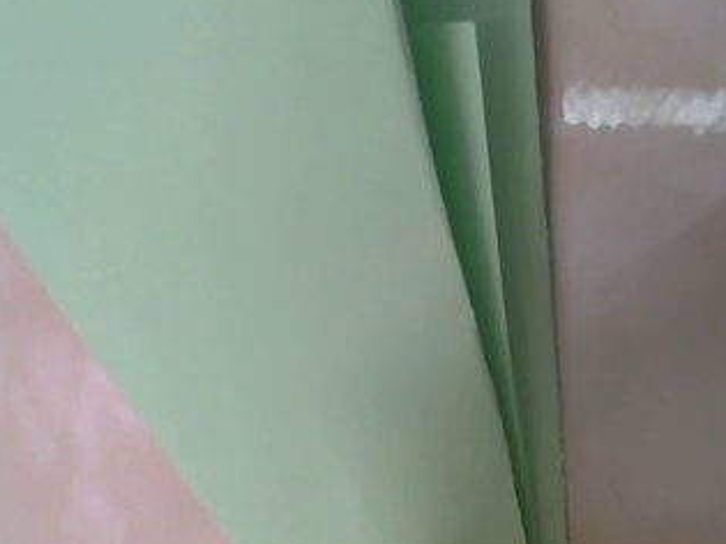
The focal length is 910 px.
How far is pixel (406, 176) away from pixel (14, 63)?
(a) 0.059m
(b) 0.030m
(a) 0.059m
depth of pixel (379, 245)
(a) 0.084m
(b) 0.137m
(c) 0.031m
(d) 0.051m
(a) 0.084m
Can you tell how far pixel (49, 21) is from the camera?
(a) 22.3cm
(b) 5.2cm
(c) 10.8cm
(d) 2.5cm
(c) 10.8cm
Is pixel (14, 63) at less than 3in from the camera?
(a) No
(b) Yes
(a) No
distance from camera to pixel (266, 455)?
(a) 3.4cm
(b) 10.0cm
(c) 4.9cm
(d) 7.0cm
(b) 10.0cm
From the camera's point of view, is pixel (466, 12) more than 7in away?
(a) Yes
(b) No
(b) No
